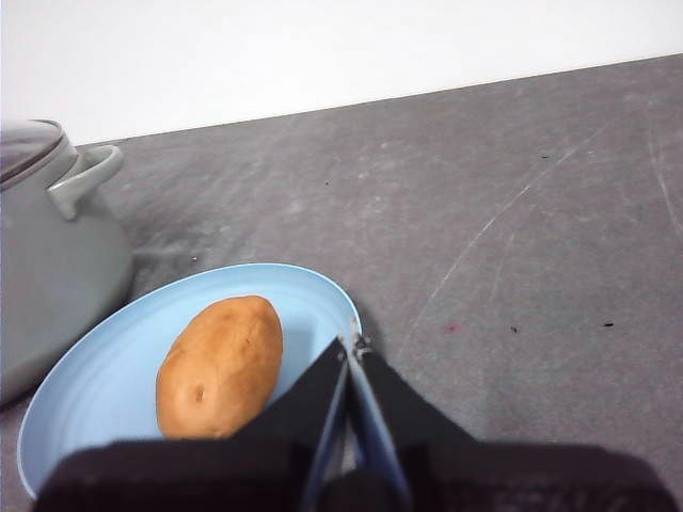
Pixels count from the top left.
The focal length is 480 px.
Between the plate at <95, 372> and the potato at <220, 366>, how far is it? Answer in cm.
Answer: 12.9 cm.
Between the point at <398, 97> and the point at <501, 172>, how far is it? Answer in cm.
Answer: 33.5 cm.
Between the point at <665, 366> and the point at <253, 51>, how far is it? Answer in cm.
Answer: 69.7 cm.
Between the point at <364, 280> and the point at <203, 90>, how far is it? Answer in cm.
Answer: 57.6 cm.
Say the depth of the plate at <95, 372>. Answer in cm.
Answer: 31.9 cm.
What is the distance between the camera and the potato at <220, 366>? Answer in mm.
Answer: 243 mm.
